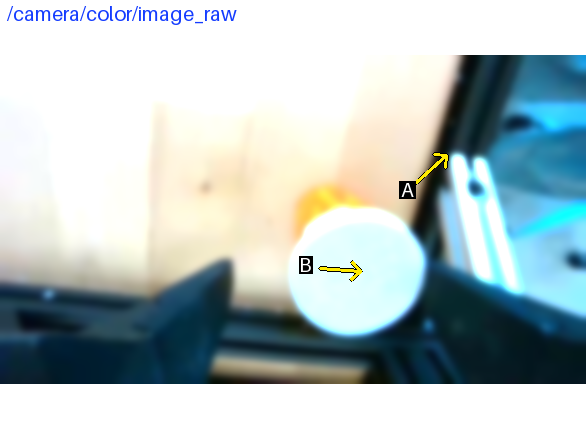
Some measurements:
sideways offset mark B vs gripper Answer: 0.010 m right
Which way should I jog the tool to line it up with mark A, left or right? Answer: Right
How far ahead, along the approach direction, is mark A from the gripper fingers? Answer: 0.062 m
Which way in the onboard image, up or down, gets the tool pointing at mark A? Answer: Up
